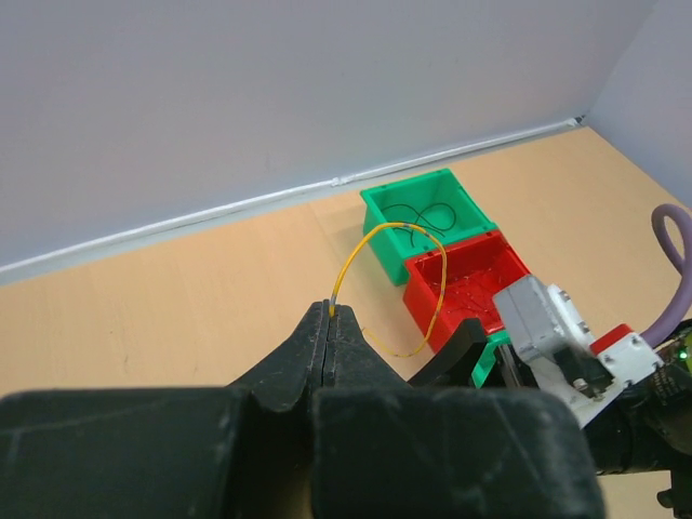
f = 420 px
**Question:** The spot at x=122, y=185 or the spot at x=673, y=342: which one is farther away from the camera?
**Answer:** The spot at x=122, y=185.

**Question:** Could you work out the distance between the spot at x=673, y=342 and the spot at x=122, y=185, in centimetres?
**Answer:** Roughly 56.3 centimeters.

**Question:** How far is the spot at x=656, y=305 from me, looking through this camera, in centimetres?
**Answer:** Roughly 58.2 centimeters.

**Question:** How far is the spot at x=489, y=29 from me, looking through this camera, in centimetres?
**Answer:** Roughly 58.0 centimeters.

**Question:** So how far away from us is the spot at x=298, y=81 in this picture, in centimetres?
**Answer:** Roughly 51.9 centimeters.

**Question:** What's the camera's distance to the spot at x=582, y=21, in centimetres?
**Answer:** Roughly 64.4 centimeters.

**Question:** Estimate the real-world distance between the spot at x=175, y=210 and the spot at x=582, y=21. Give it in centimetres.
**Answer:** Roughly 67.4 centimeters.

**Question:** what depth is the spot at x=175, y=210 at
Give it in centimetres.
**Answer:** Roughly 59.2 centimeters.

